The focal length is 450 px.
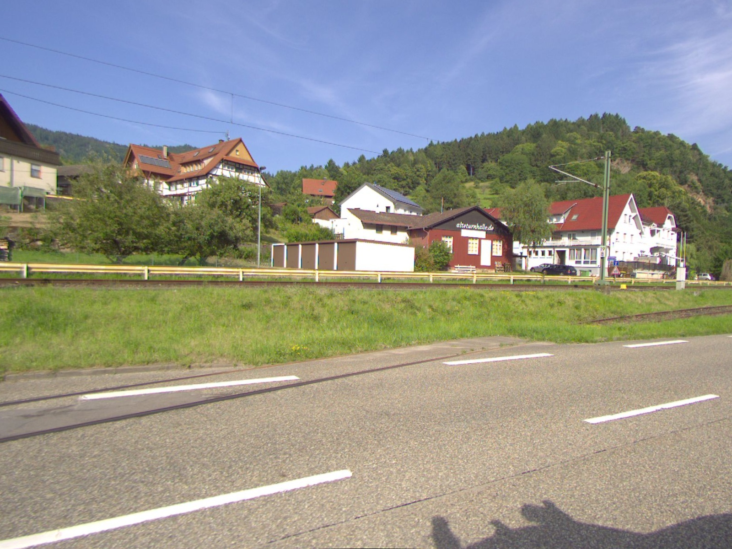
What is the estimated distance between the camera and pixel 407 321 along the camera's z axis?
12.9m

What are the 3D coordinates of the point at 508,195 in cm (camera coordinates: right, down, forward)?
(1701, -908, 5340)

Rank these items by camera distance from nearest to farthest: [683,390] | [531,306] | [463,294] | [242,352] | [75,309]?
[683,390], [242,352], [75,309], [463,294], [531,306]

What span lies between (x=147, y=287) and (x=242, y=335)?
4.58m

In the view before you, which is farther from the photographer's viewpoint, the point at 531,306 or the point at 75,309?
the point at 531,306

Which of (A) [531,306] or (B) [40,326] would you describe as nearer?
(B) [40,326]

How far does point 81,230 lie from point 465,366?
24.5 m

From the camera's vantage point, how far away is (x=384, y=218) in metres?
55.8

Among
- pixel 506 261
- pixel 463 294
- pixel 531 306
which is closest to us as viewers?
pixel 463 294

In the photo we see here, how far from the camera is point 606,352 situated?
10.1 meters

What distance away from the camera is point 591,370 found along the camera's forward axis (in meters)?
7.95

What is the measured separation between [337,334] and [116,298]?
5246 mm

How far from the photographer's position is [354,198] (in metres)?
69.7

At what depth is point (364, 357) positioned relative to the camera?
29.2 ft

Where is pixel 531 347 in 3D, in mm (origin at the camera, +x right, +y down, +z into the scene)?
(3906, 1642, 10522)

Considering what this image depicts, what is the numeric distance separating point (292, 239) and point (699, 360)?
4441 centimetres

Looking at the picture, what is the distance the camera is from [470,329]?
12.8 metres

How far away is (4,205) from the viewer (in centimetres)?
3849

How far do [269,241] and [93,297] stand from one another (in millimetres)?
40385

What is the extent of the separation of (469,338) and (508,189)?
149ft

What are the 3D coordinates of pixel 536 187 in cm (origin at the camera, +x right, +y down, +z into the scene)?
(1969, -969, 5173)

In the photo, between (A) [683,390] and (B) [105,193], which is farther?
(B) [105,193]

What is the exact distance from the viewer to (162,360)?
7.31 metres
